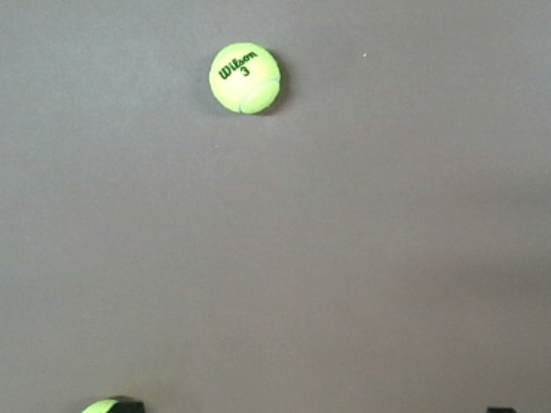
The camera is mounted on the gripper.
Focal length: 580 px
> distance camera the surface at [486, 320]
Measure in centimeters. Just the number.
61.8
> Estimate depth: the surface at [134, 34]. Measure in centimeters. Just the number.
62.7
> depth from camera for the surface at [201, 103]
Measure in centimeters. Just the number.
62.8
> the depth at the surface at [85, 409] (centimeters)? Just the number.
70.2
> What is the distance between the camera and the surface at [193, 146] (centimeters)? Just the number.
63.6
